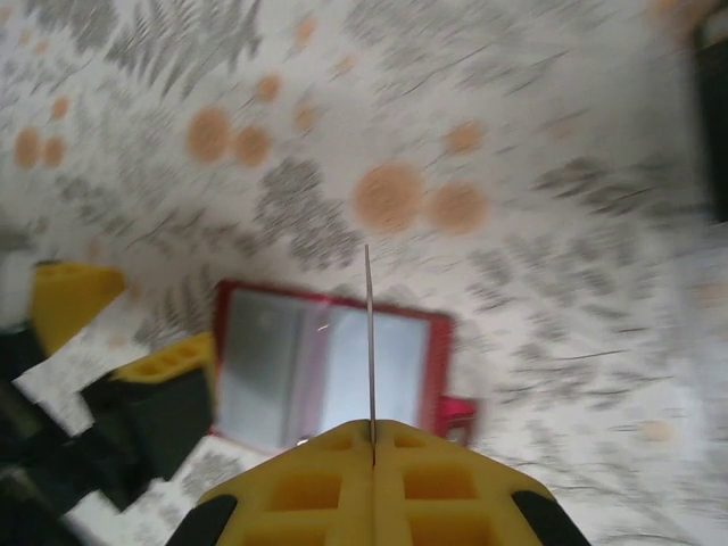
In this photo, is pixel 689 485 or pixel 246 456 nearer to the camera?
pixel 689 485

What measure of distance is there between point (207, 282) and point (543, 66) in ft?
0.802

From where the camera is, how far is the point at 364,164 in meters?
0.263

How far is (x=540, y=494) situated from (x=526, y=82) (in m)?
0.217

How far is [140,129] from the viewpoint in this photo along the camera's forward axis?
342mm

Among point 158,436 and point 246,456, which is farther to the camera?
point 246,456

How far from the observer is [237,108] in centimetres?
30.4

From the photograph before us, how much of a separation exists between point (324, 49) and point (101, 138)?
0.689ft

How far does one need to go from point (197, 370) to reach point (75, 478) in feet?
0.208

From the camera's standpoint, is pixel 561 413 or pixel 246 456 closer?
pixel 561 413

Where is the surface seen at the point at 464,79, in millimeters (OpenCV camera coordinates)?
(53, -105, 241)

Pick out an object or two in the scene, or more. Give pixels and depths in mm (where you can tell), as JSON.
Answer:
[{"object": "credit card", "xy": [370, 330]}, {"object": "card holder", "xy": [331, 364], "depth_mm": 266}]

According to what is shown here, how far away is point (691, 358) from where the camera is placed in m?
0.194

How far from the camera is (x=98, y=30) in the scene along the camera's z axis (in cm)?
36.7

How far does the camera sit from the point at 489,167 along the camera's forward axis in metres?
0.233

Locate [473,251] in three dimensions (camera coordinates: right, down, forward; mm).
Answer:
(56, -11, 235)

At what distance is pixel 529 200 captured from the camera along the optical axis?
0.225 meters

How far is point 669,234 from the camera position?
0.654 ft
